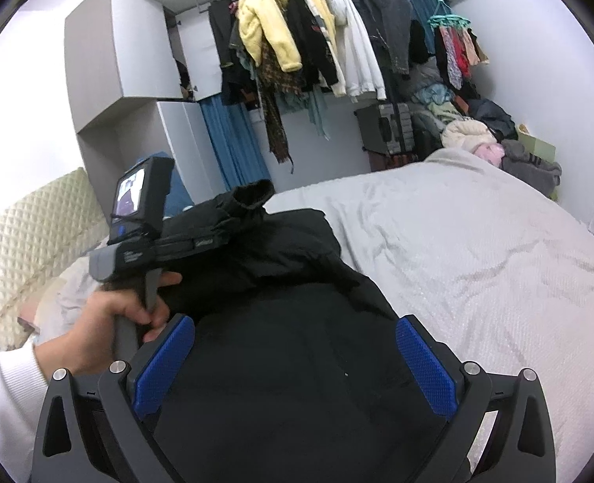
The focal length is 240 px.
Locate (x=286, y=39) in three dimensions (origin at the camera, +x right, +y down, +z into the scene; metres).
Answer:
(-0.046, -1.024, 0.905)

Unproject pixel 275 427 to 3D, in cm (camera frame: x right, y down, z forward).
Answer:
(-1.7, 15.6, 15.8)

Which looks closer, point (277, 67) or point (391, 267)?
point (391, 267)

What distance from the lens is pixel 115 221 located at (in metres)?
0.209

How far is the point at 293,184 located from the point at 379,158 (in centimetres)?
89.4

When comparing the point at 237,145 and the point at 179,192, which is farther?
the point at 237,145

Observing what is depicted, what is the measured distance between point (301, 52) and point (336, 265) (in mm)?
1214

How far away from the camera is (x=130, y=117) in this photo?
1215 millimetres

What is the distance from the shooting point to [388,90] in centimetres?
152.7

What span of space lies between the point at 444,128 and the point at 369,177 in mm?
1213

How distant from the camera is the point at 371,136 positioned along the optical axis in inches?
74.77

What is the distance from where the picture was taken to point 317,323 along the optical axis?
0.935 ft

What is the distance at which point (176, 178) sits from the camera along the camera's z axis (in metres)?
1.345

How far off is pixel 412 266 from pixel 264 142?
2111 millimetres

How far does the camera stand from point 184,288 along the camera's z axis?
1.096ft

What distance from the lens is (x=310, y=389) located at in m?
0.199

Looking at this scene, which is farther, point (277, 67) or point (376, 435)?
point (277, 67)

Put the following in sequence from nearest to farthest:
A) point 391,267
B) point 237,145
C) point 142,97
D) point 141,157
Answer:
1. point 391,267
2. point 142,97
3. point 141,157
4. point 237,145

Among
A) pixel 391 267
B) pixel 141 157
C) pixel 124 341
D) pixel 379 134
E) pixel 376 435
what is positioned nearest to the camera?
pixel 376 435

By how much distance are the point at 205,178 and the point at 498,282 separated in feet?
6.387

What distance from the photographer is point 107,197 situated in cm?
119.9

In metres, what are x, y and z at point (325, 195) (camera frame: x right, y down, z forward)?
(0.094, -0.150, 0.782)

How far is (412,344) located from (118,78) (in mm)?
1534
